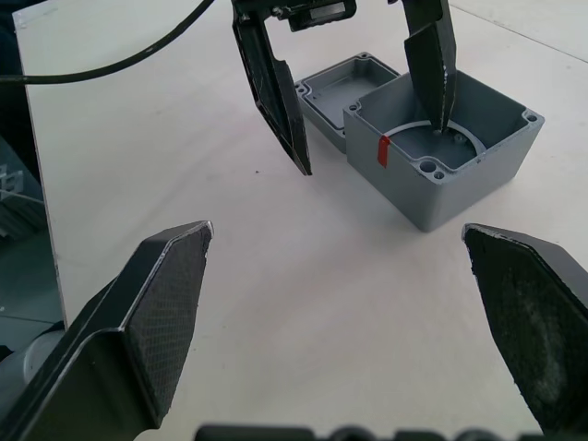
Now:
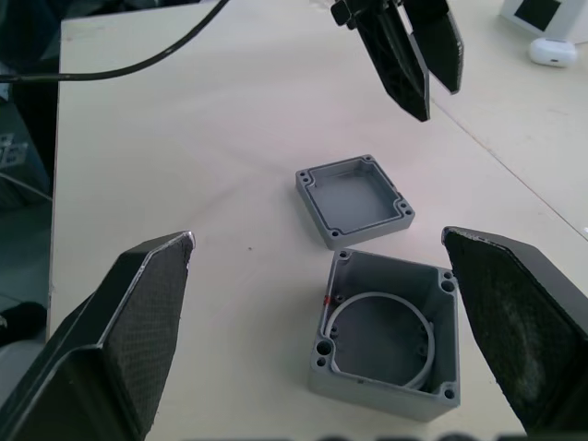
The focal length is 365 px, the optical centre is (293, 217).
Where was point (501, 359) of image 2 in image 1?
on the gripper
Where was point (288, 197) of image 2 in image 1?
hidden
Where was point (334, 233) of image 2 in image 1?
[344, 132]
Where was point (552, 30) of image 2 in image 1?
out of view
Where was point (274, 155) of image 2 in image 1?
hidden
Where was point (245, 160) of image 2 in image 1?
[232, 92]
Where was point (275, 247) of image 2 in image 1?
[285, 164]
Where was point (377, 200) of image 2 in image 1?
hidden
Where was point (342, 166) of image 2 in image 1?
[337, 69]
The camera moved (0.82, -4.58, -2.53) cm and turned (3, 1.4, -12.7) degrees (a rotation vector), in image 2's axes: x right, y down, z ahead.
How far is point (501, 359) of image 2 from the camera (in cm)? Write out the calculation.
Same point in image 1: it moves with the camera, so can't triangulate
Depth by eye ≈ 7.6 cm
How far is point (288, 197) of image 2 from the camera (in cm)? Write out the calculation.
Same point in image 1: hidden, so can't triangulate
Depth by eye ≈ 30.4 cm
